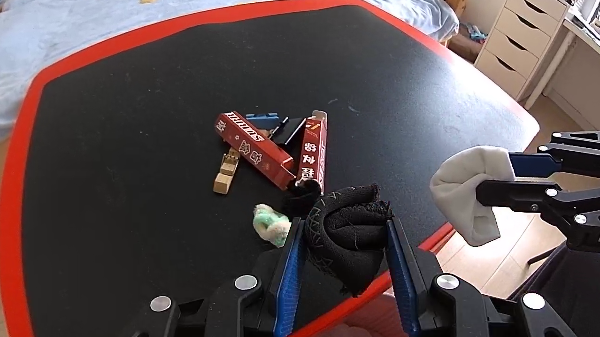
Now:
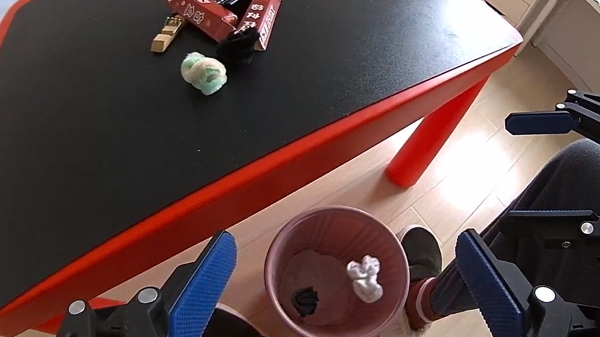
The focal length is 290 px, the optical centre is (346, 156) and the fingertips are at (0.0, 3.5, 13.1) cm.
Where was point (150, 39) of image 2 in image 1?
[211, 178]
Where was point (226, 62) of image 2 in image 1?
[293, 215]
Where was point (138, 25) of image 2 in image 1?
[190, 150]
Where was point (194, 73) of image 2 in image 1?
[271, 233]
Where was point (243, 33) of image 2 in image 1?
[306, 187]
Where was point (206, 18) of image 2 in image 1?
[264, 161]
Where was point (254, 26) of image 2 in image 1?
[313, 176]
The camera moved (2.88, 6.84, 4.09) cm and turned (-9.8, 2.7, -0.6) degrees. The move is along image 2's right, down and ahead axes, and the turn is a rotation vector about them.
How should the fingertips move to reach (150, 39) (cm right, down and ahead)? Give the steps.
Same point in image 1: (211, 178)
Lens distortion: too large to triangulate
Depth ≈ 17.8 cm
Right of the camera ≈ -15.7 cm
Down from the camera ≈ -9.4 cm
From the fingertips = (right, down, depth) - fingertips = (-15.7, -9.4, 17.8) - (0.0, 3.5, 13.1) = (-15.7, -12.9, 4.7) cm
Between the fingers? no
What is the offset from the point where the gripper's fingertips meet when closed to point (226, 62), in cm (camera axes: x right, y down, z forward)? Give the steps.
Same point in image 1: (293, 215)
Lens distortion: too large to triangulate
Depth ≈ 17.0 cm
Right of the camera ≈ -7.9 cm
Down from the camera ≈ -6.2 cm
From the fingertips = (right, down, depth) - fingertips = (-7.9, -6.2, 17.0) - (0.0, 3.5, 13.1) = (-7.9, -9.7, 3.9) cm
Between the fingers? no
